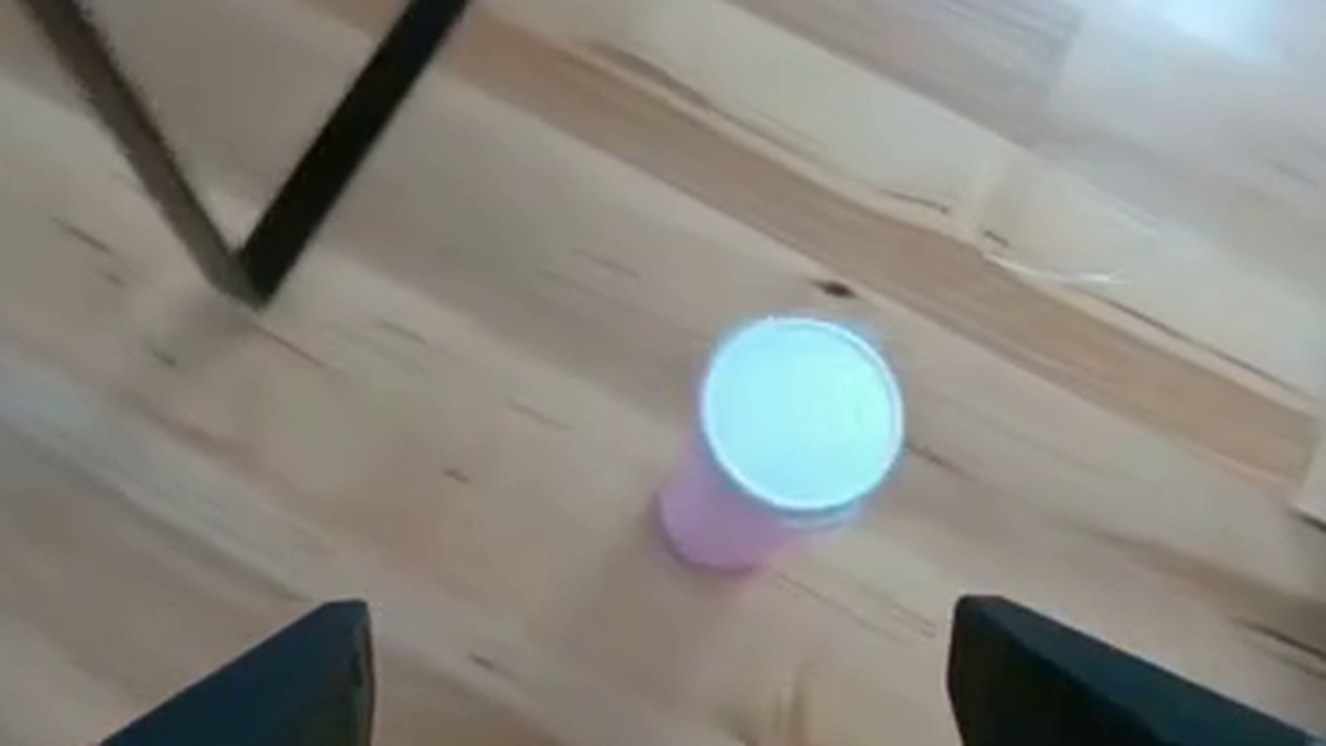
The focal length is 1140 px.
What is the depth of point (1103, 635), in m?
0.209
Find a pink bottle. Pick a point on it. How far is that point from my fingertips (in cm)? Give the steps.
Where the fingertips would meet: at (675, 645), depth: about 10.9 cm
Pink bottle: at (802, 415), depth: about 14.8 cm
Ahead = object depth - fingertip depth = 14.8 - 10.9 = 3.9 cm
Right of the fingertips: about 2.0 cm
Down from the fingertips: about -2.3 cm
Straight-line distance = sqrt(ahead^2 + right^2 + down^2) = sqrt(3.9^2 + 2.0^2 + (-2.3)^2) = 4.9 cm
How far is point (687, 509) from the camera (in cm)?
19.0
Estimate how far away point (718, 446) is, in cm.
14.6
